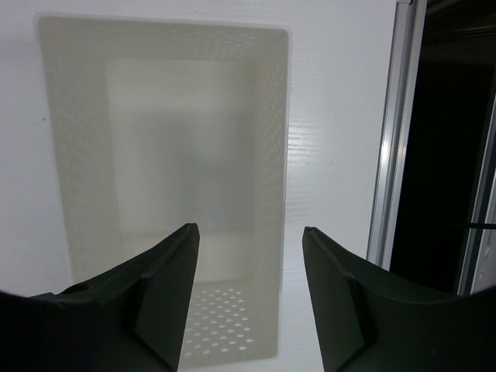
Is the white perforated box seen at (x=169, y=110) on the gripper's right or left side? left
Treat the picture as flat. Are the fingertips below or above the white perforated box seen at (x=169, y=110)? below
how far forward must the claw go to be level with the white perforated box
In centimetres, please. 12.8 cm
